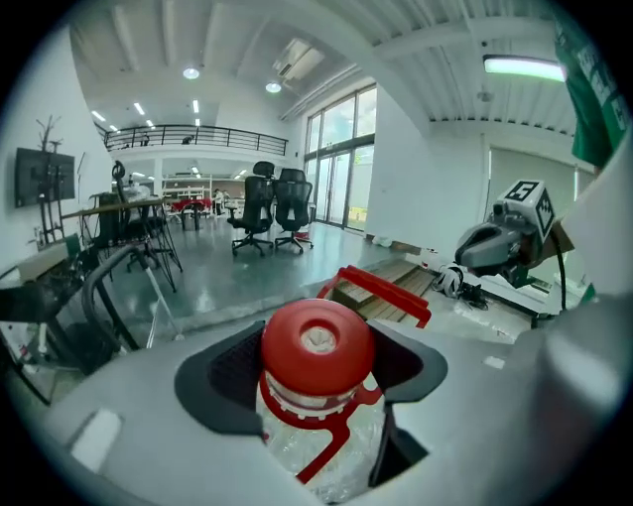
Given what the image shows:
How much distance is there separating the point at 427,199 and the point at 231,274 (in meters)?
3.338

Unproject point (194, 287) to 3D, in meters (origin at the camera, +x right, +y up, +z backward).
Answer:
(-1.055, -0.303, -1.079)

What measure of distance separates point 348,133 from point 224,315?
5.211m

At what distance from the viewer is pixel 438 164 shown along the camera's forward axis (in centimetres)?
204.8

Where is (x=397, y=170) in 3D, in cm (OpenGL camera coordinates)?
(172.1, 175.8, -271.6)

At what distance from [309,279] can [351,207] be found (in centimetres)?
340.1

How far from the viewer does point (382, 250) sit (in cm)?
277.2

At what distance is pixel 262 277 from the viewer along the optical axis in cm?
141.4

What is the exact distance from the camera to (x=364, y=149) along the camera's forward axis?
352.7cm

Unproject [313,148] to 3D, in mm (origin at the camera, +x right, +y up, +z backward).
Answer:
(-132, 4096, -5138)

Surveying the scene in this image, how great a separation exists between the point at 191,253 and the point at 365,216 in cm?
390.4

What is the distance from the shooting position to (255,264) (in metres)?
1.666

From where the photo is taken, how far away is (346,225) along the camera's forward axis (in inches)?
177.56

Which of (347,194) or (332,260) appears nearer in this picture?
(332,260)

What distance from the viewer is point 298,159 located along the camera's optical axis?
216.91 inches

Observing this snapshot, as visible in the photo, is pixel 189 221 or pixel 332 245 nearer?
pixel 332 245

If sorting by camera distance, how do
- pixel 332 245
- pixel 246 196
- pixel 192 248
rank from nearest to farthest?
pixel 246 196, pixel 192 248, pixel 332 245

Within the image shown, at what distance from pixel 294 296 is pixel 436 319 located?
5.133ft

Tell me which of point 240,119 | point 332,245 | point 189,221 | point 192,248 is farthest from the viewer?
point 240,119

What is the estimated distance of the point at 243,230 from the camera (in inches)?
127.91

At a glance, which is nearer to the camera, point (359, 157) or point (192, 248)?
point (192, 248)

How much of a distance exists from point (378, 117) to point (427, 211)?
2.535 m

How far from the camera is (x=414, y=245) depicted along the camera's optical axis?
2.718 m
